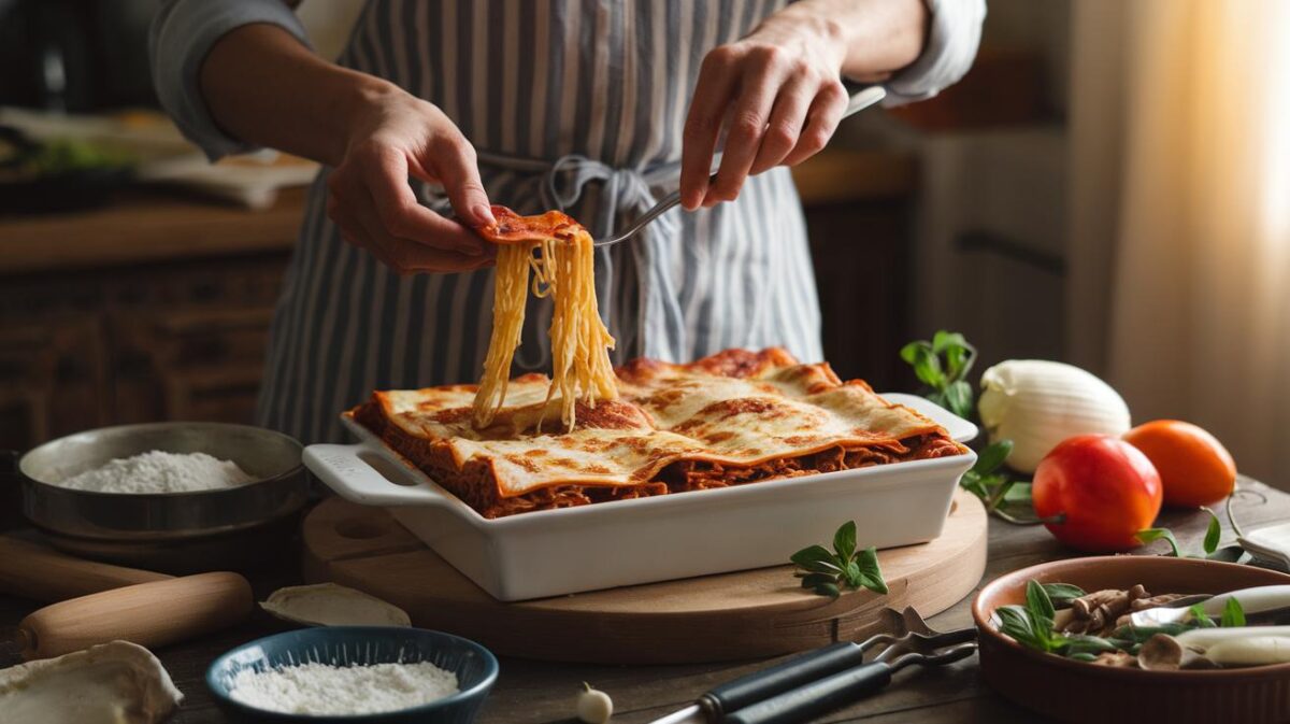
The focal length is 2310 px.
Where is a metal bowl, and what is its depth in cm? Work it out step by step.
Position in the image: (161, 508)
Edges: (22, 492), (305, 477)
Size in pixels = √((305 - 22)² + (492 - 477)²) = 283 px
Real size ≈ 16.2 cm
Depth = focal length × real size / size in pixels = 2310 × 16.2 / 283 = 132.2 cm
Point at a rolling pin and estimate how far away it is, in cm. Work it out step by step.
Position in the image: (137, 615)
Edges: (18, 637), (251, 595)
Size in pixels = √((251 - 18)² + (637 - 595)²) = 237 px
Real size ≈ 12.5 cm
Depth = focal length × real size / size in pixels = 2310 × 12.5 / 237 = 121.8 cm
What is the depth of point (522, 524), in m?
1.201
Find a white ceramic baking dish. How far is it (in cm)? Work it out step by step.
Position in the image: (650, 523)
Edges: (330, 486), (944, 508)
Size in pixels = √((944 - 330)² + (508 - 486)²) = 614 px
Real size ≈ 33.4 cm
Depth = focal length × real size / size in pixels = 2310 × 33.4 / 614 = 125.7 cm
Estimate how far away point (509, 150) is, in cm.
160.0
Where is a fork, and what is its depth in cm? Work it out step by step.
Position in the image: (675, 196)
Edges: (598, 245), (882, 88)
Size in pixels = √((882 - 598)² + (245 - 88)²) = 325 px
Real size ≈ 20.7 cm
Depth = focal length × real size / size in pixels = 2310 × 20.7 / 325 = 147.1 cm
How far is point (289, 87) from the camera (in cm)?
150.1
